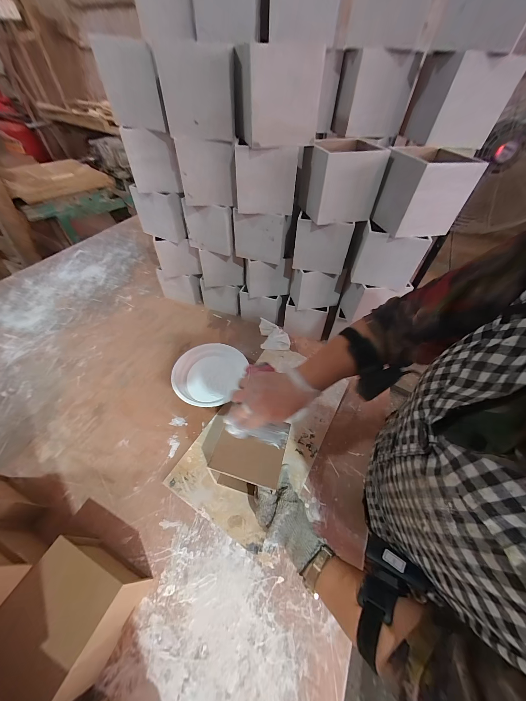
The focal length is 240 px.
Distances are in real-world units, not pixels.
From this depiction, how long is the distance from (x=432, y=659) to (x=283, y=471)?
242 mm

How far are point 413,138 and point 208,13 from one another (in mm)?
542

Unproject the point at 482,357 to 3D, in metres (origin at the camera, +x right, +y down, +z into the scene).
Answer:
(0.181, 0.006, 0.199)

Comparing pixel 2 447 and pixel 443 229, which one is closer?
pixel 443 229

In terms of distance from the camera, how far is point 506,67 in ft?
1.20

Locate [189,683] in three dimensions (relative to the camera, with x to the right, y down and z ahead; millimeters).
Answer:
(-96, 434, 313)

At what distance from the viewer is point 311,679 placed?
318 millimetres

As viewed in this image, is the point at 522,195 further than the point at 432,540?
Yes

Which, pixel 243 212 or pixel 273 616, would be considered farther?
pixel 243 212

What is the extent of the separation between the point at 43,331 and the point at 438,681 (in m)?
0.97

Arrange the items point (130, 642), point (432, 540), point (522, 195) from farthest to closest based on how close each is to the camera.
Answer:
point (522, 195), point (130, 642), point (432, 540)

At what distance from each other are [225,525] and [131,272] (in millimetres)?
875

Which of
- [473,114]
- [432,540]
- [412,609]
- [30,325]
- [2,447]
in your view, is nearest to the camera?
[432,540]

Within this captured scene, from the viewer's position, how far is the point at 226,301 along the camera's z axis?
745mm

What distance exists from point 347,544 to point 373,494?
113 mm

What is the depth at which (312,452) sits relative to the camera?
499 millimetres

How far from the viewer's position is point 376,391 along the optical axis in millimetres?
375

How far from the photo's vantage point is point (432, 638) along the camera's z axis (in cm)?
23.1

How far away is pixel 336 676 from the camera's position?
319 millimetres

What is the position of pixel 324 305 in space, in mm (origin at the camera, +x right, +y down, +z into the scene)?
(162, -119, 633)

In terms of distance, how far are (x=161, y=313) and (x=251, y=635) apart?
2.398ft

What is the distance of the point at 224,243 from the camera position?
590mm

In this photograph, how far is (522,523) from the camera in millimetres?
145
